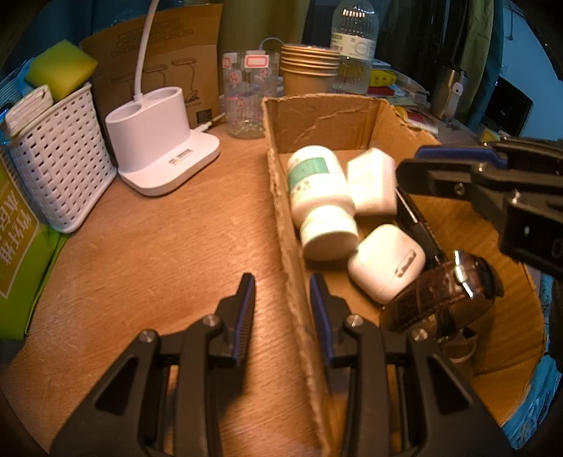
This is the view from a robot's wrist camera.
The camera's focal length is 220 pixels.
depth excess of the surface at (121,252) over the surface at (278,190) (mm): 48
depth excess of the surface at (229,115) over the surface at (302,170) (mm): 84
depth excess of the surface at (132,276) over the surface at (114,338) (mm): 29
distance from camera to the surface at (388,189) (mm): 131
d(the surface at (388,189), the surface at (114,338)) (mm): 208
